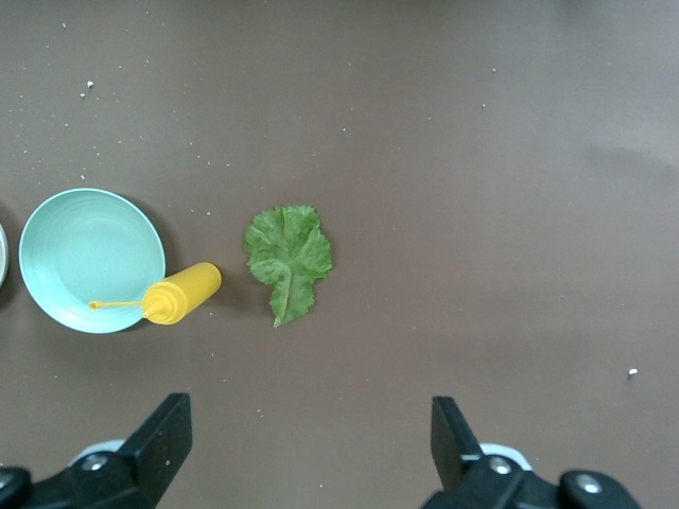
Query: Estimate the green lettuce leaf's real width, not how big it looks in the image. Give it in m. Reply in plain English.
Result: The estimated width of the green lettuce leaf is 0.111 meters.
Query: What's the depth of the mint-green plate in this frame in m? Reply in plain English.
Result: The distance between the lens and the mint-green plate is 0.569 meters.
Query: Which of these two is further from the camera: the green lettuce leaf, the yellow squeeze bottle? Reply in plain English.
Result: Between the green lettuce leaf and the yellow squeeze bottle, the object deeper in the scene is the green lettuce leaf.
